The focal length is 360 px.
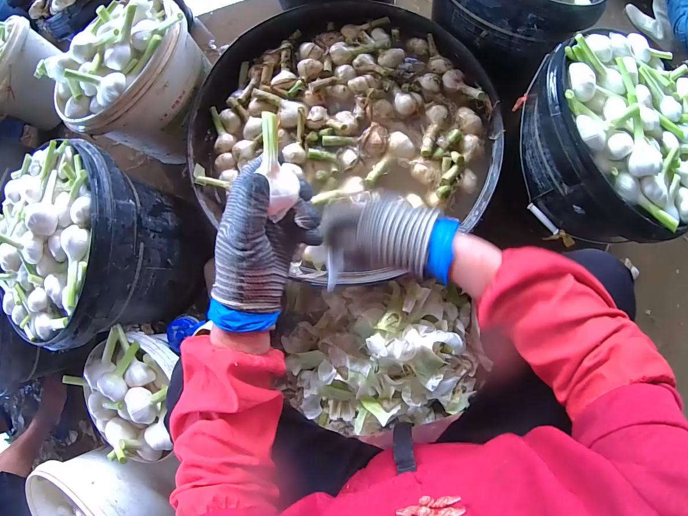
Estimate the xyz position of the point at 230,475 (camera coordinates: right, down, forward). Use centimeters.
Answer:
(-10.5, 19.5, 26.8)

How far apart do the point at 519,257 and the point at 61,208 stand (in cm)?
63.0

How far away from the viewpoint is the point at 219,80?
667 millimetres

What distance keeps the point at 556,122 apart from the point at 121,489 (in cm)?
102.1

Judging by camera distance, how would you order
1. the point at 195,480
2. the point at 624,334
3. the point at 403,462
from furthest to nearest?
the point at 403,462 > the point at 195,480 > the point at 624,334

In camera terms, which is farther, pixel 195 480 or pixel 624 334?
pixel 195 480

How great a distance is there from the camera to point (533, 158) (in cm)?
55.2

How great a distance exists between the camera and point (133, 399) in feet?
1.673

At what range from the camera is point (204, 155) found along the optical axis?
674mm

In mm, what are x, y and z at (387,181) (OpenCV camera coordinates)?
(80, -142, 650)

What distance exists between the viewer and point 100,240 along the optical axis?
1.412 feet

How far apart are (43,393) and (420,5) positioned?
1.732 metres

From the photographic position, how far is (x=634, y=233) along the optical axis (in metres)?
0.460

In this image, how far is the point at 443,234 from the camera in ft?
1.009

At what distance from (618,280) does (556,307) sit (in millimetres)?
112

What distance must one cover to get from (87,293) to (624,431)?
0.626 meters

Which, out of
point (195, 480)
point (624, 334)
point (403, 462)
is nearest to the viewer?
point (624, 334)

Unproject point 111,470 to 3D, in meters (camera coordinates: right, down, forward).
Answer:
(-0.521, 0.459, 0.563)

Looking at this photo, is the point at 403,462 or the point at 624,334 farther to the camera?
the point at 403,462

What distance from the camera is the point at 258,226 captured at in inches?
10.94

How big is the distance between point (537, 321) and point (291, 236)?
0.782 feet

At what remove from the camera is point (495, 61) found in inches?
25.55
